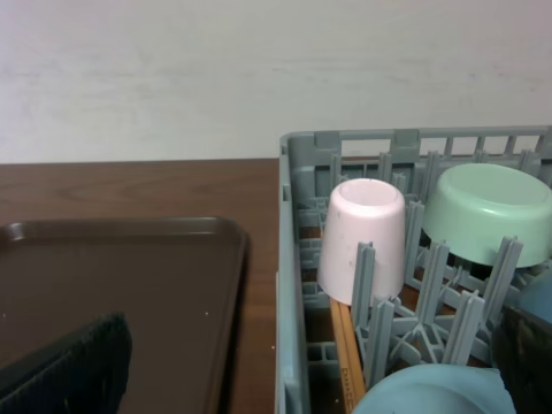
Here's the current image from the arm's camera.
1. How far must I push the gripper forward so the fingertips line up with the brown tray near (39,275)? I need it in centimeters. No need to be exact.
23
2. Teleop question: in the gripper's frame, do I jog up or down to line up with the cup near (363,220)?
down
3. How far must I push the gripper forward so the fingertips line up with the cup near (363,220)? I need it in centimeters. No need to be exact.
16
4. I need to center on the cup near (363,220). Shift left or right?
right
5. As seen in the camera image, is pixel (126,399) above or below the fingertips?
below
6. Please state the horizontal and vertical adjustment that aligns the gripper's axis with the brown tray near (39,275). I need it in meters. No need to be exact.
0.26 to the left / 0.14 down
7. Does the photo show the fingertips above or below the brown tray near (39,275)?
below
